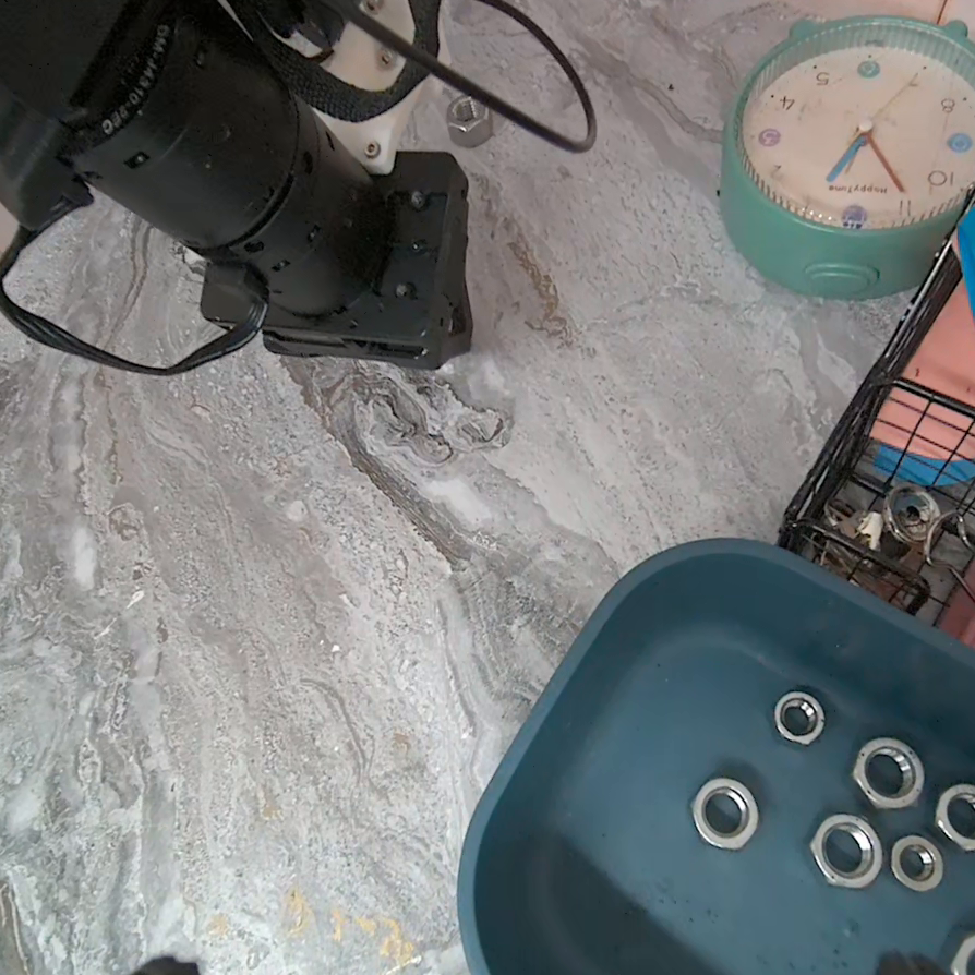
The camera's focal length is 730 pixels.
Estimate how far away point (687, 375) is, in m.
0.348
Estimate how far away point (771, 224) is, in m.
0.334
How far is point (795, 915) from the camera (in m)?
0.266
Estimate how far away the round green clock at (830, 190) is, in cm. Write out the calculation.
Physical size ~ 13.0 cm
Edges: (781, 283), (921, 22)
Size in the image = sqrt((921 - 781)**2 + (283 - 22)**2) = 296 px
Distance from the camera = focal length * physical size / size in the image = 730 * 13.0 / 296 = 32.1 cm
